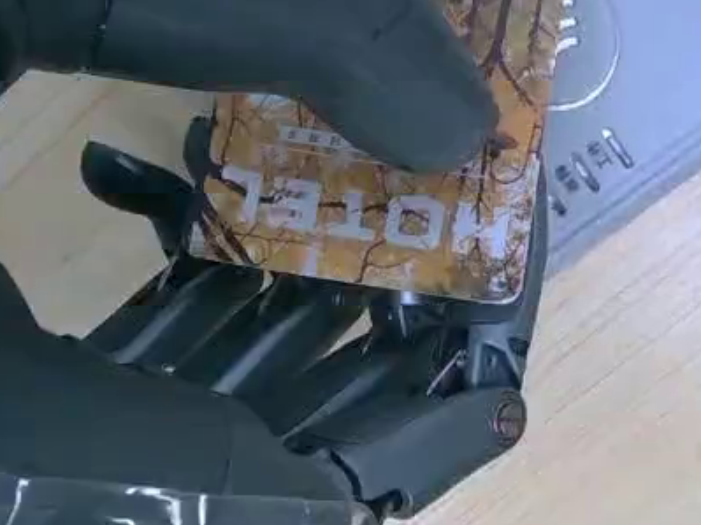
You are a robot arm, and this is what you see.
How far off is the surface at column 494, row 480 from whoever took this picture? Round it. 19 cm
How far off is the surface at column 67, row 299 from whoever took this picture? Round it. 19 cm
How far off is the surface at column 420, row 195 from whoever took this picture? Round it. 12 cm
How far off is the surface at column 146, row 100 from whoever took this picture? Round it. 17 cm
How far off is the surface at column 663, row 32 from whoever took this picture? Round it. 13 cm
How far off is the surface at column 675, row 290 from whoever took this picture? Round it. 17 cm
